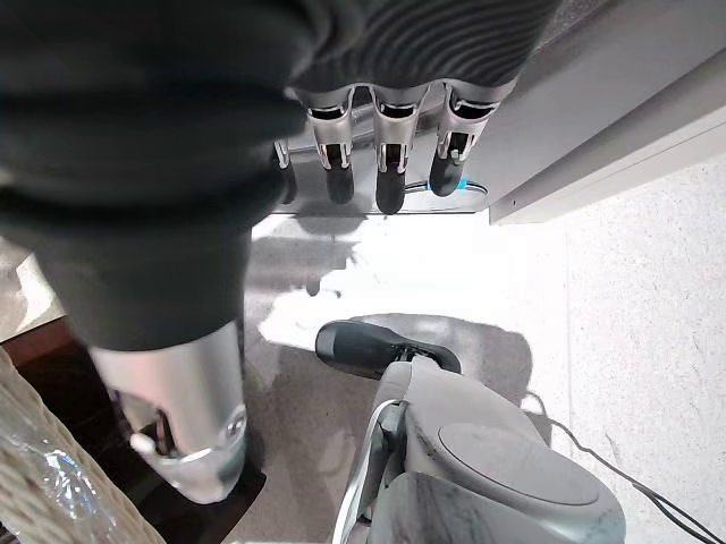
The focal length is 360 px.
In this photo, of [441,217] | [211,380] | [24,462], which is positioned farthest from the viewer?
[441,217]

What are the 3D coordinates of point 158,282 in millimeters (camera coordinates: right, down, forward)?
(-33, -1, 63)

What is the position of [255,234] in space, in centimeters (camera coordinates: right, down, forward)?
(-14.0, -8.6, 55.8)

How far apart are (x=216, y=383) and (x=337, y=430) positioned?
0.487 metres

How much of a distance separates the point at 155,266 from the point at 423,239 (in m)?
0.484

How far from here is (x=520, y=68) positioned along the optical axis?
84 millimetres

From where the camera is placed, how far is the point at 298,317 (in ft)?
1.790

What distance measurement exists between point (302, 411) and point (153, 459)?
0.478 metres

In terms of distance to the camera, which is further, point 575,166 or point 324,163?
point 575,166

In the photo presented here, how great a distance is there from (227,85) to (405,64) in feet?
0.137

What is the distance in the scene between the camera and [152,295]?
65 mm

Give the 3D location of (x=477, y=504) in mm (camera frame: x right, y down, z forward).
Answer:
(47, 77, 127)

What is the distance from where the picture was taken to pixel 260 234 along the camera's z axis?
0.557 meters

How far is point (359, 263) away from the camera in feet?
1.741

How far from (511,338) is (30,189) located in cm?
54.2

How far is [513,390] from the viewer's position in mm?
507

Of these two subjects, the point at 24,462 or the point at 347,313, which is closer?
the point at 24,462

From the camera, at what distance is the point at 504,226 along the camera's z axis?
50.3 centimetres

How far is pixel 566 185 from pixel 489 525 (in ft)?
0.920

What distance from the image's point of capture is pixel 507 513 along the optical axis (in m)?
0.129

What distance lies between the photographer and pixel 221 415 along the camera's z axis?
97mm

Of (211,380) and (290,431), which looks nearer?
(211,380)

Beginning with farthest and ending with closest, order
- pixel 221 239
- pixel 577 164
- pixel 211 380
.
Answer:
pixel 577 164, pixel 211 380, pixel 221 239
